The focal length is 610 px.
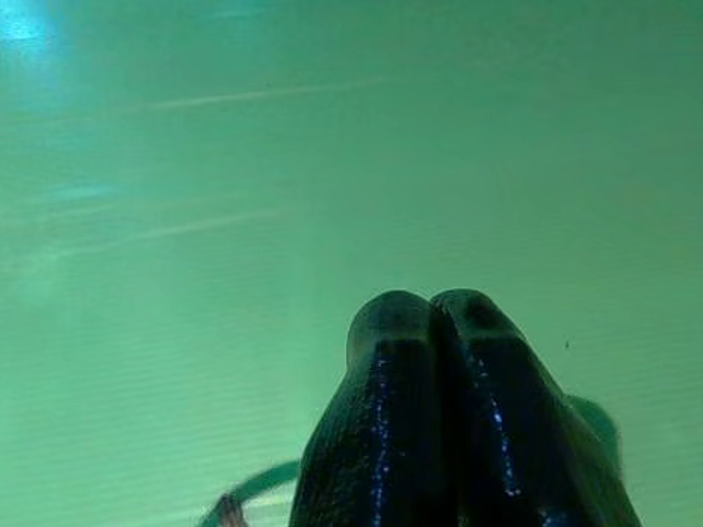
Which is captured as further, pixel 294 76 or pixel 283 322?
pixel 294 76

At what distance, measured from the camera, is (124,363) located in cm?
19.5

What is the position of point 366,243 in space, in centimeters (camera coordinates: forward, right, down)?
(21.9, 0.5, -0.7)

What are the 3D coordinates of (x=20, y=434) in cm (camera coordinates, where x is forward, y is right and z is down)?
(18.4, -9.9, 5.1)

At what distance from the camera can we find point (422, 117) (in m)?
0.258

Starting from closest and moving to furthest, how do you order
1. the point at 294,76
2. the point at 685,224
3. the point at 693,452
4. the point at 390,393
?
the point at 390,393, the point at 693,452, the point at 685,224, the point at 294,76

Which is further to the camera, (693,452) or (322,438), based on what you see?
(693,452)

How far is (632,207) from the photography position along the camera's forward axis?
0.224m

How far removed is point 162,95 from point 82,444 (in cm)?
15.7

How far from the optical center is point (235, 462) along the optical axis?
17.5 centimetres

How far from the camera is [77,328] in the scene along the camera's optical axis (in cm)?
20.5

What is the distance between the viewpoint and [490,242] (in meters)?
0.217

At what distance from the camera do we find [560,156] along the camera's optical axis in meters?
0.241

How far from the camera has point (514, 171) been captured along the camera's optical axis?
0.778 ft

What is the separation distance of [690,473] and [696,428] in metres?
0.014

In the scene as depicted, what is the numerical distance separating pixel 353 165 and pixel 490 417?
0.186m

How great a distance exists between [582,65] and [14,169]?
248mm

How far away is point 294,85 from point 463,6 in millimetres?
99

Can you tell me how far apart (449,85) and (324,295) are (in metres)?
0.121

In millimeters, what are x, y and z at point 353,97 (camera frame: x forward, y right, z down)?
(266, 0, -72)

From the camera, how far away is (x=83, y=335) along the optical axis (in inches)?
7.97

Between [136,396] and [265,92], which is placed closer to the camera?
[136,396]

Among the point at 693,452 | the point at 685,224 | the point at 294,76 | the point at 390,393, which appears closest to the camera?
the point at 390,393
